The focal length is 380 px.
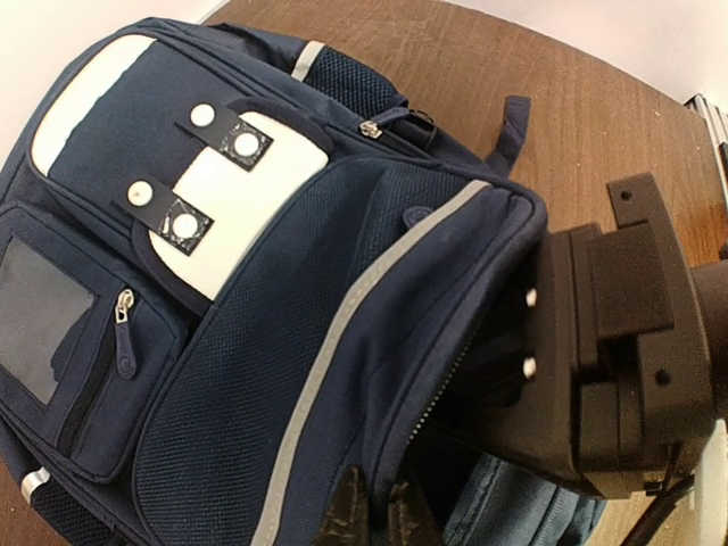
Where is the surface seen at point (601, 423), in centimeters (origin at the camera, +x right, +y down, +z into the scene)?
(4.5, 2.8, 6.4)

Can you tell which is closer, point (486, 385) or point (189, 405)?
point (486, 385)

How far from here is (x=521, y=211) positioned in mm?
128

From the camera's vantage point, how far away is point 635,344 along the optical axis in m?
0.061

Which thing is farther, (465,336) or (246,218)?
(246,218)

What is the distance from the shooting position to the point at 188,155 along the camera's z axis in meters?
0.198

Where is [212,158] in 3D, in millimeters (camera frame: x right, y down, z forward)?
(-95, -74, 203)

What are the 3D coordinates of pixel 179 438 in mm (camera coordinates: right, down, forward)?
(-97, 77, 164)

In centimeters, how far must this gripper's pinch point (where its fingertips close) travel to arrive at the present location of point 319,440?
3.7

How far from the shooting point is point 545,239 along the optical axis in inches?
4.44

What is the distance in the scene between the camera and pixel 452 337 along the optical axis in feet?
0.320

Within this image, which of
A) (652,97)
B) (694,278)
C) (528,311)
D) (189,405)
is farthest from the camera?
(652,97)

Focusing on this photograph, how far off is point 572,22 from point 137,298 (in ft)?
1.907

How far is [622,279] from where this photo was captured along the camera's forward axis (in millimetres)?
70

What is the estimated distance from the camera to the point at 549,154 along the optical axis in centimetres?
32.3

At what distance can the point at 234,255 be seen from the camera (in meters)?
0.201

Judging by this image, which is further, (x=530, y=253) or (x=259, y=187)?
(x=259, y=187)

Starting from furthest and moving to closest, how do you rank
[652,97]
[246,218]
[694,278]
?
[652,97], [246,218], [694,278]

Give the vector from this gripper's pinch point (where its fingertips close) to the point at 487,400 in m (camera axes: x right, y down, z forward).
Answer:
(0.031, -0.020, 0.009)

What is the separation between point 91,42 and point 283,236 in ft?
1.136

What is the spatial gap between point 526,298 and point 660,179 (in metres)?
0.365

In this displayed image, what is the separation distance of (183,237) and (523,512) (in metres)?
0.222

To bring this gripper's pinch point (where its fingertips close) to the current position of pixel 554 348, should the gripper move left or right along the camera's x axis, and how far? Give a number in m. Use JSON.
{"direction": "right", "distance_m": 0.043}

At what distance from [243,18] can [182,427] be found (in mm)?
477

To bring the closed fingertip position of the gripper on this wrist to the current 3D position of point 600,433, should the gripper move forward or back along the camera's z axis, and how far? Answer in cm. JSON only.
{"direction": "back", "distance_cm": 3.0}

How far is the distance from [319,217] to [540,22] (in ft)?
1.516

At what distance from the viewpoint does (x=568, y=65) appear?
15.21 inches
